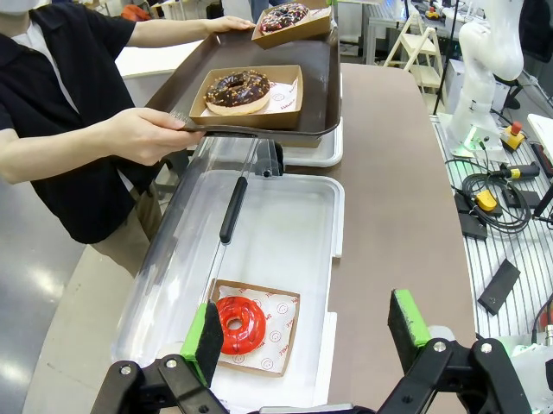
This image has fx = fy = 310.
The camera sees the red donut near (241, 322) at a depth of 17 inches.
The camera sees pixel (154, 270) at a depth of 20 inches.
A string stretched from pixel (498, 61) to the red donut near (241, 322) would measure 34 inches.
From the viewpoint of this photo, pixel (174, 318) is 19 inches away.
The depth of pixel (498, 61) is 24 inches.
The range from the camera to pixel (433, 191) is 24 inches.
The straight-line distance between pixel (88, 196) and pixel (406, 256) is 24 inches.
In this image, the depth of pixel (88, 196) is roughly 22 inches.
